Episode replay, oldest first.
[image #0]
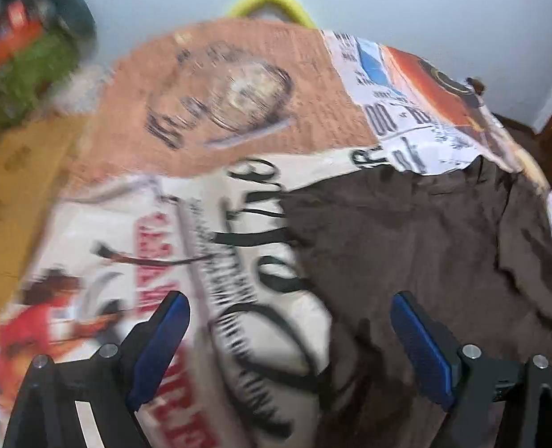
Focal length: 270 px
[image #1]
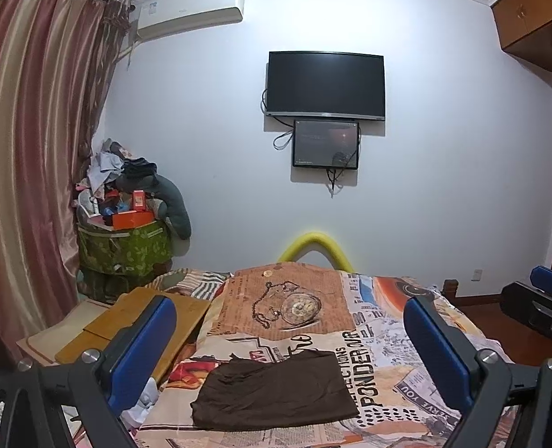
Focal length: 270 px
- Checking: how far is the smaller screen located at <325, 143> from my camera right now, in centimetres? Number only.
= 150.9
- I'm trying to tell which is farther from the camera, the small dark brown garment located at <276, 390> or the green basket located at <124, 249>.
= green basket
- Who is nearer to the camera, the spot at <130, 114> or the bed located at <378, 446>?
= bed located at <378, 446>
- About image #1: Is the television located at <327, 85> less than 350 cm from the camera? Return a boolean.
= True
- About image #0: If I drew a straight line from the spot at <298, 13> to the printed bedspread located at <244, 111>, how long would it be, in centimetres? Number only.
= 91.5
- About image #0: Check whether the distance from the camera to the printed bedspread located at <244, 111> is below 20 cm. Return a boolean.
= False
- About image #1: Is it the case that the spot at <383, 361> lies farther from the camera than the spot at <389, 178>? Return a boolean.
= False
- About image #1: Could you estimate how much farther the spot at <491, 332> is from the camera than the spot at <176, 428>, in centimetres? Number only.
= 97.6
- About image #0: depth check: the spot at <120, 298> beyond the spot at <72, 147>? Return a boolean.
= False
